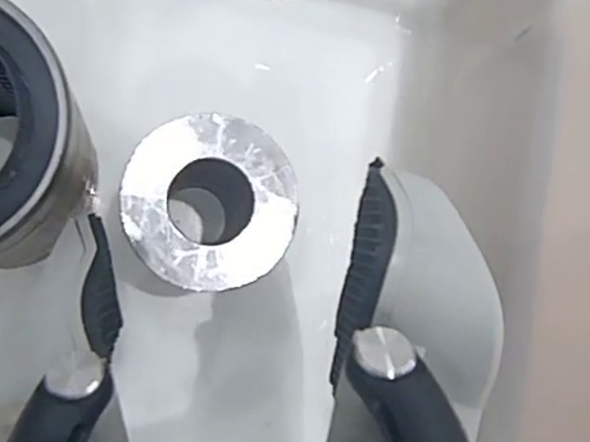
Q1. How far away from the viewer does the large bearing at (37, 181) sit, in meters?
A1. Looking through the camera, the large bearing at (37, 181) is about 0.106 m away.

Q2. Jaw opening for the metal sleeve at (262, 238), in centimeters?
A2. Side to side, the width of the metal sleeve at (262, 238) is about 3.8 cm.

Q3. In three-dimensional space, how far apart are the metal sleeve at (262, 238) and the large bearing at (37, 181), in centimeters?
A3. Between the metal sleeve at (262, 238) and the large bearing at (37, 181), the distance is 4.8 cm.

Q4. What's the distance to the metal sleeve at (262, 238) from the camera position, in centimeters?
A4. The distance between the lens and the metal sleeve at (262, 238) is 13.2 cm.

